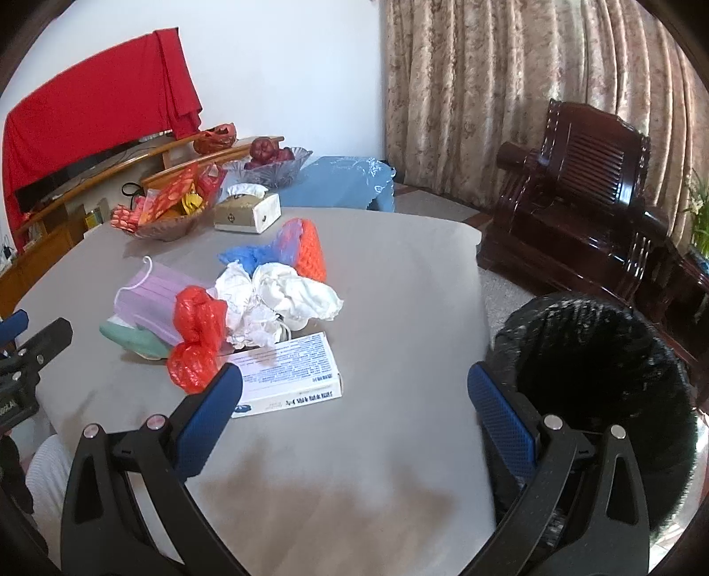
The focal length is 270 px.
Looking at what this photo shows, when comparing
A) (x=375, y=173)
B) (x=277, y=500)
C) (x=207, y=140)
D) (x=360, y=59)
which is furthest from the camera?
(x=360, y=59)

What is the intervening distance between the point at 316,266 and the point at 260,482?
0.738 ft

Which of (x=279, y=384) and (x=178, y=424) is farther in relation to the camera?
(x=279, y=384)

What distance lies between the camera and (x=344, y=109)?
75.36 inches

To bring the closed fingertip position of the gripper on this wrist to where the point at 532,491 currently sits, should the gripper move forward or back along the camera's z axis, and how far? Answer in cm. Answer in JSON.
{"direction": "back", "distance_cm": 9.0}

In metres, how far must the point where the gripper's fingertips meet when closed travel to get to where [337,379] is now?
0.082

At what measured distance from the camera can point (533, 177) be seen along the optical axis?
971 millimetres

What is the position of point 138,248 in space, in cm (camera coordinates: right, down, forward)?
(-50.4, -9.7, 47.4)

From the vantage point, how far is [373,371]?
0.793ft

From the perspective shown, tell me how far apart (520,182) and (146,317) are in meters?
1.318

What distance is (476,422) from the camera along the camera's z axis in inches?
7.56

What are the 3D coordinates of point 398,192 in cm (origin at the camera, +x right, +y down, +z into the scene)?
(34.4, -79.0, 208.6)

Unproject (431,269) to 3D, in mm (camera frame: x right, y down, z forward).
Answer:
(104, -29, 366)

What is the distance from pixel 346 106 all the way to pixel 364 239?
2081mm

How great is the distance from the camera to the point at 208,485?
0.149 m

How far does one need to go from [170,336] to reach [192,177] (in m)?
0.399

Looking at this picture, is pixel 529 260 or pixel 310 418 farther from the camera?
pixel 529 260

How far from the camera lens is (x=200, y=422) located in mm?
70

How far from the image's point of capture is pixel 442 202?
1.936 m

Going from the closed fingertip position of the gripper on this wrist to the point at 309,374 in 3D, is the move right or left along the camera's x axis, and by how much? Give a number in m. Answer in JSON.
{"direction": "left", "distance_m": 0.038}

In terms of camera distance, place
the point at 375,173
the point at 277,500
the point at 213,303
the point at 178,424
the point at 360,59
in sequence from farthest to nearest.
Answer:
the point at 360,59
the point at 375,173
the point at 213,303
the point at 277,500
the point at 178,424

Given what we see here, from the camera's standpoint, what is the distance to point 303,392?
0.200 meters

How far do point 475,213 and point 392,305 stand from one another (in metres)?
1.773

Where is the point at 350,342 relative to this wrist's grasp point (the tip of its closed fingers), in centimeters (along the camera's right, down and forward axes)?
(-0.7, 1.6, 14.1)

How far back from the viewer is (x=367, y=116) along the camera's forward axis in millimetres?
2091

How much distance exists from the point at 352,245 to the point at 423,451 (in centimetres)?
31.8

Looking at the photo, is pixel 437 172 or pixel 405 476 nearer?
pixel 405 476
